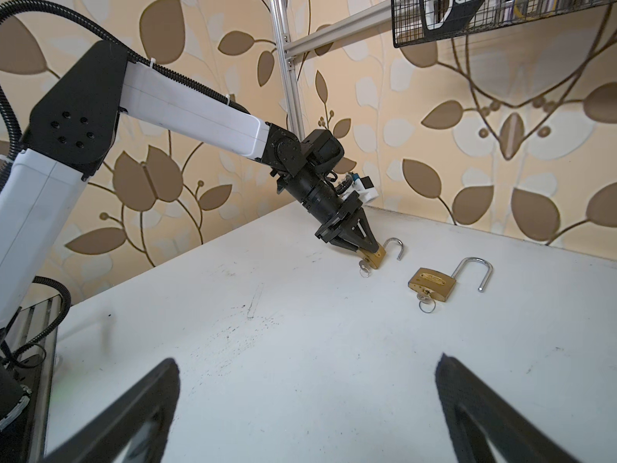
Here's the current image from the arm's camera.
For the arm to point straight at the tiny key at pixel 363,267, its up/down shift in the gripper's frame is 19.8 centimetres down.
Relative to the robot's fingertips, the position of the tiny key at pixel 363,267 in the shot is higher.
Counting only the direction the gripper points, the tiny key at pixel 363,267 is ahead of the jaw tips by 33.7 centimetres.
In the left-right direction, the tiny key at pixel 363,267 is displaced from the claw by 10.7 centimetres right.
